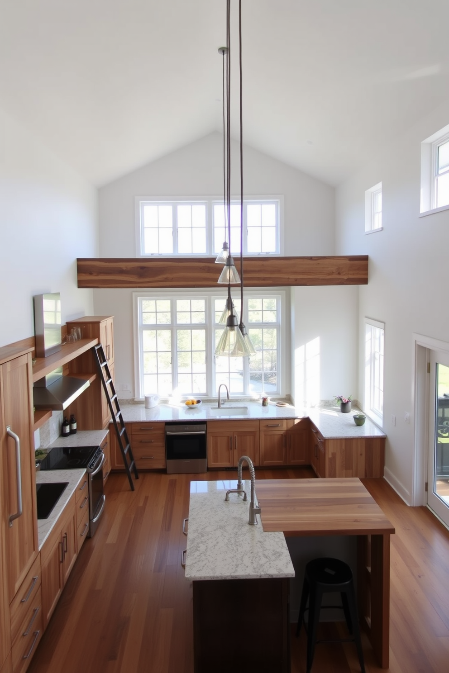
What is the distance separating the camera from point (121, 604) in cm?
368

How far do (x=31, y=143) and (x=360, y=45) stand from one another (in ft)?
9.74

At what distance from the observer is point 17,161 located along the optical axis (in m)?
3.93

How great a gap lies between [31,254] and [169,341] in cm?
320

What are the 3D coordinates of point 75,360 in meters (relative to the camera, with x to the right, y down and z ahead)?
(-1.84, 0.29, 5.68)

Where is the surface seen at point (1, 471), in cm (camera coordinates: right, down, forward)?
(-115, 70, 238)

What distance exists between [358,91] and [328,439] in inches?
150

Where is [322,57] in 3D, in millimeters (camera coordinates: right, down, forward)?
(841, -2410, 3971)

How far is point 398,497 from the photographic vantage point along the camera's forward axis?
523cm

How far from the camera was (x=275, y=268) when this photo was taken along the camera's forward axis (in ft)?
19.0

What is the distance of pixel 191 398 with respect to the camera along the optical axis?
723 cm

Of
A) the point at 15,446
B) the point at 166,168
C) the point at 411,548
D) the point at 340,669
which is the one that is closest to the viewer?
the point at 15,446

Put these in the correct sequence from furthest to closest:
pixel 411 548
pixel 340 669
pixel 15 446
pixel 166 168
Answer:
pixel 166 168 → pixel 411 548 → pixel 340 669 → pixel 15 446

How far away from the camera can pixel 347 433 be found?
18.7 ft

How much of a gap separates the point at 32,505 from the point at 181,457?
137 inches

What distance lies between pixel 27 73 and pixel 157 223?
3.78 m

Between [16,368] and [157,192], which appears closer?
[16,368]

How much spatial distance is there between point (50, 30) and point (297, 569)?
163 inches

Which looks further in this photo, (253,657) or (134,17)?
(134,17)

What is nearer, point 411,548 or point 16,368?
point 16,368

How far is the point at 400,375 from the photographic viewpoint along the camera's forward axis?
515cm

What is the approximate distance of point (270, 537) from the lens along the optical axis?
292 centimetres

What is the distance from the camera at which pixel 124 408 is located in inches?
272
